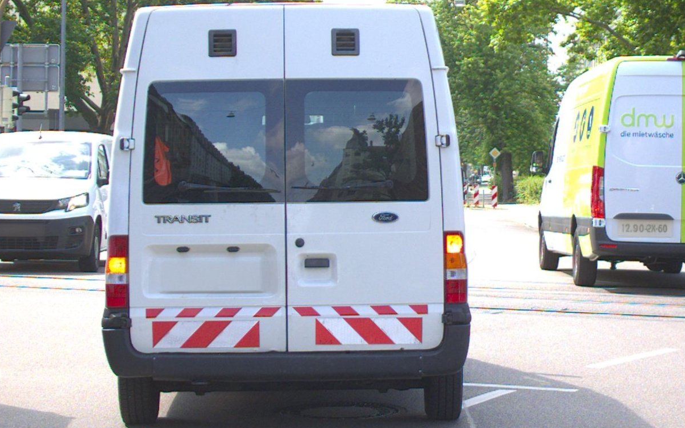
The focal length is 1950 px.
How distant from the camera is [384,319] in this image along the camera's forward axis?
32.9 feet

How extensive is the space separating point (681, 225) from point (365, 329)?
11.4 meters

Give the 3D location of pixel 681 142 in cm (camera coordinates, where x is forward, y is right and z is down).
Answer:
(2094, 366, -76)

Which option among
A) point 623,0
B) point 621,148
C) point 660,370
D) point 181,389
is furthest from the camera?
point 623,0

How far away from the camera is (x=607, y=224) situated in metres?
21.1

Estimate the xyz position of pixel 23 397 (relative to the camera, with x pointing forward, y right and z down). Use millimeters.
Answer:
(12265, -1996, 1139)

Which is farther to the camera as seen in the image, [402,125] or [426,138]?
[402,125]

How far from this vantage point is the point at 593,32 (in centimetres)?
6842

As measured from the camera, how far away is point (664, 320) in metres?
17.9

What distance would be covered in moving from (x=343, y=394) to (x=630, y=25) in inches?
2240

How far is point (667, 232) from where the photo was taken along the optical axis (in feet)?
68.7

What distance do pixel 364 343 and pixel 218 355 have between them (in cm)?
76

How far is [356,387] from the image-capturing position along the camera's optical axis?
34.1ft

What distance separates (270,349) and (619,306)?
961 cm

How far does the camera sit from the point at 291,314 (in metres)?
10.0

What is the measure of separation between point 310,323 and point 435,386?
100 cm

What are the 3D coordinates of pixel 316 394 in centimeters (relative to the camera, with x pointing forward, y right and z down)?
(1057, -14, 97)

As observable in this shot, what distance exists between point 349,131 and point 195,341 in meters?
2.84

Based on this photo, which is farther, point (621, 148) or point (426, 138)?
point (621, 148)

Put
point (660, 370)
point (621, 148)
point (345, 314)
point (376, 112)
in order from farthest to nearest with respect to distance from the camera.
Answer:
1. point (621, 148)
2. point (660, 370)
3. point (376, 112)
4. point (345, 314)

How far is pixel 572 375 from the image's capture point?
13.5m

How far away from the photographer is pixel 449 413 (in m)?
10.5

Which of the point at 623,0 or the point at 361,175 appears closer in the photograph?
the point at 361,175
